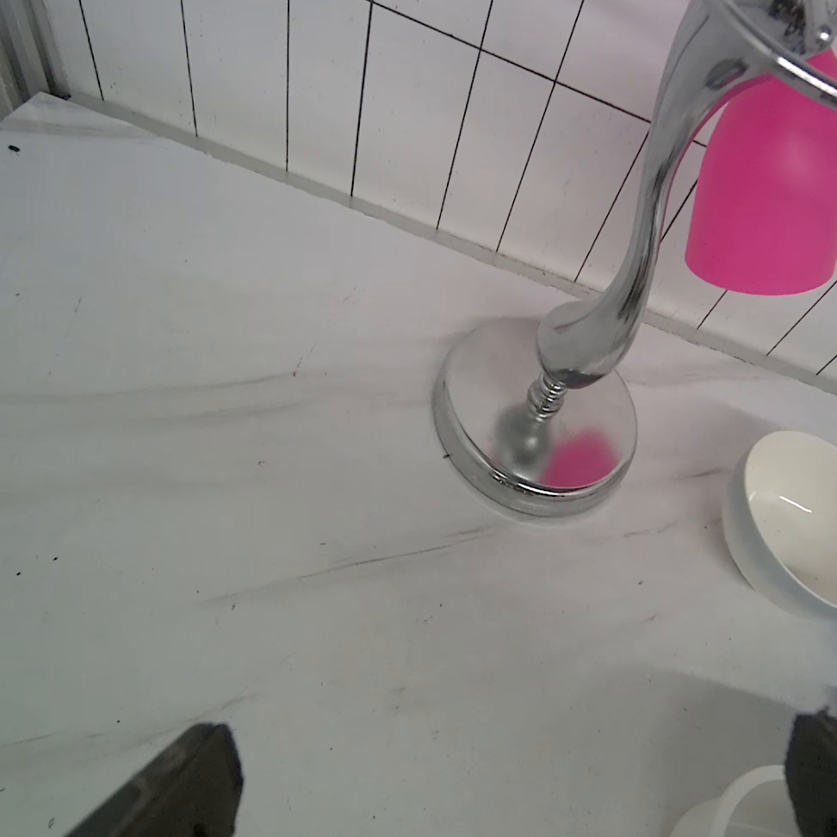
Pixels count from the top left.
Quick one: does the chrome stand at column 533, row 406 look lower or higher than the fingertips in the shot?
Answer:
Higher
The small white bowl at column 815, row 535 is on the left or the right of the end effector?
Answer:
Right
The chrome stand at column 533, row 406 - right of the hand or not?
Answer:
Yes
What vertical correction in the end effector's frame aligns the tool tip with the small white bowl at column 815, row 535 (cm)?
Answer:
16.9 cm down
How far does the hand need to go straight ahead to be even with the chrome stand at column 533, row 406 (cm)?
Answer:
28.5 cm
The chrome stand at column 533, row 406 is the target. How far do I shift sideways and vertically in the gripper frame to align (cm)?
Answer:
2.9 cm right, 8.2 cm down
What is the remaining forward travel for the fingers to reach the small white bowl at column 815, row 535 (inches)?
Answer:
10.6 in
